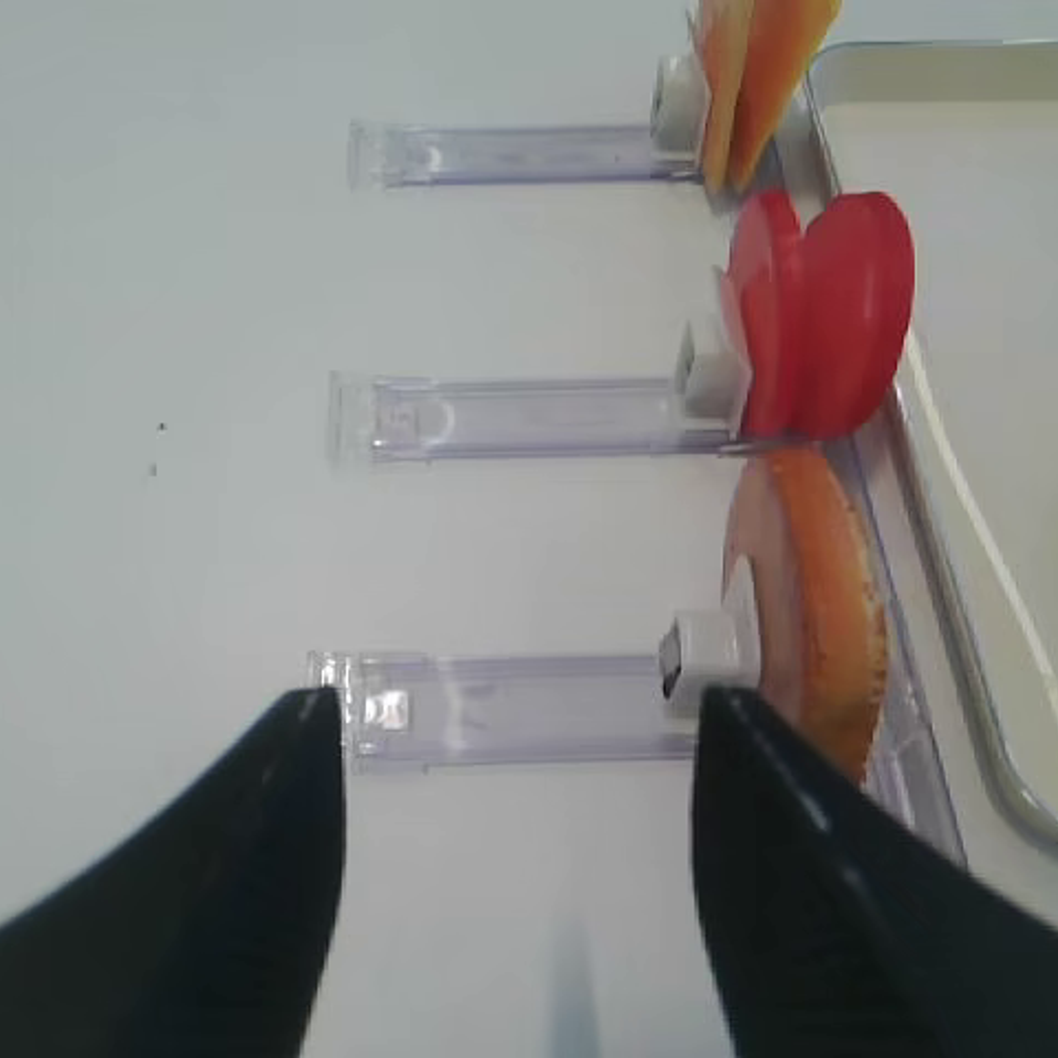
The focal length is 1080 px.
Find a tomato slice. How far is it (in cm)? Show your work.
Pixel: (765, 254)
Edges: (760, 193), (776, 435)
Apparent span = sqrt((776 - 760)^2 + (435 - 193)^2) = 243 px
Physical span: about 7.9 cm
Distance from the camera = focal length * physical span / apparent span = 1080 * 7.9 / 243 = 35.1 cm
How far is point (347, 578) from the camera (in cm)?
35.8
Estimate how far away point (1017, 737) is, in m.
0.329
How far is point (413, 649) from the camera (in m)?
0.343
